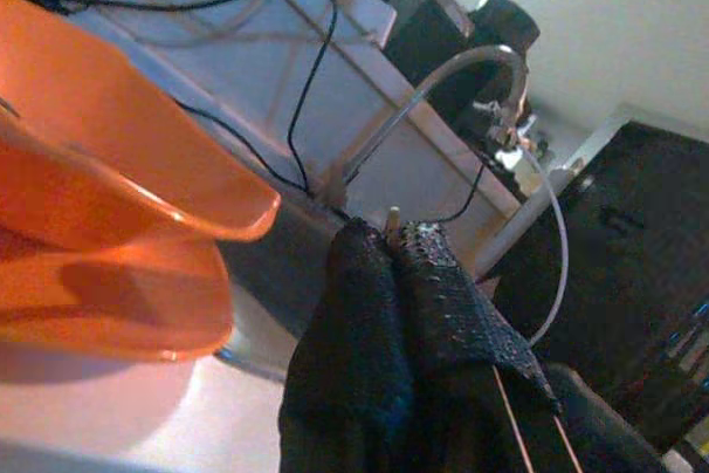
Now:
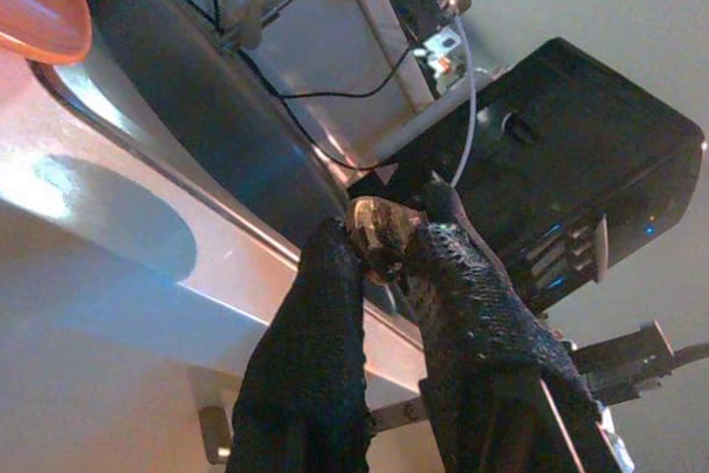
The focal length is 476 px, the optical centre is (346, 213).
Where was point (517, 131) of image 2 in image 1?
[613, 222]
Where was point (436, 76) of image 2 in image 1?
[516, 177]
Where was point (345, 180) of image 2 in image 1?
hidden
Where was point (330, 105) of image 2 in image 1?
hidden
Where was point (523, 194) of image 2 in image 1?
[639, 288]
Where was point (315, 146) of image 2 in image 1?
hidden
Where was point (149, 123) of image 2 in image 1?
[272, 333]
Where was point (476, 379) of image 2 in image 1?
on the gripper
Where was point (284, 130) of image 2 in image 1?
hidden
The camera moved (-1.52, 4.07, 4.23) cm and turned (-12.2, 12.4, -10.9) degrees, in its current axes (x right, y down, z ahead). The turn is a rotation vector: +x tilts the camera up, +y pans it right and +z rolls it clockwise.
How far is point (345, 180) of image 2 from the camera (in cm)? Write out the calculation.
Match in image 1: hidden, so can't triangulate
Estimated depth ~ 78.1 cm
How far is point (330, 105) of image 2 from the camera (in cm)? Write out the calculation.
Match in image 1: hidden, so can't triangulate
Estimated depth ~ 81.6 cm
